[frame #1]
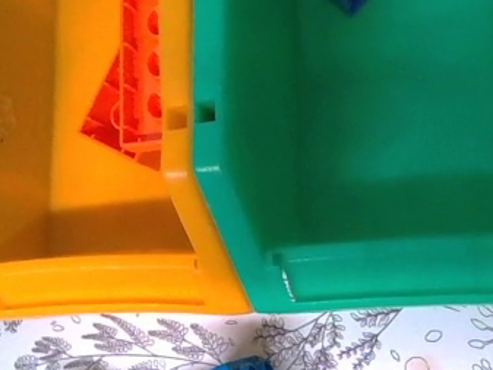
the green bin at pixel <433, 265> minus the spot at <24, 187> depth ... -9.2 centimetres.
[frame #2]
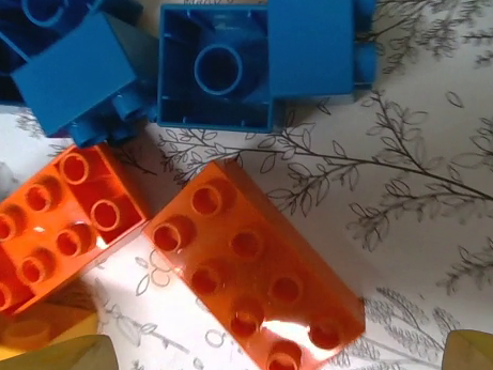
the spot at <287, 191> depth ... 13.1 centimetres.
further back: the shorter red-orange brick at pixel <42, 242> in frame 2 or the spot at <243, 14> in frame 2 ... The shorter red-orange brick at pixel <42, 242> in frame 2.
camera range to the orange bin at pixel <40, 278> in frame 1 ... 22.1 centimetres.
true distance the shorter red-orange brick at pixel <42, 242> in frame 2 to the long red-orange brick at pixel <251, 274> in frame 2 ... 6.7 centimetres.
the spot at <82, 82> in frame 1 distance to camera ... 28.2 centimetres.
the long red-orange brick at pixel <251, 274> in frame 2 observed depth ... 11.5 centimetres.
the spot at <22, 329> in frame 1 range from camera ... 27.4 centimetres.
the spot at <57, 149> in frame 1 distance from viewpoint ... 27.9 centimetres.
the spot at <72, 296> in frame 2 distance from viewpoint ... 15.5 centimetres.
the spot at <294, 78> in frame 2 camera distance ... 9.6 centimetres.
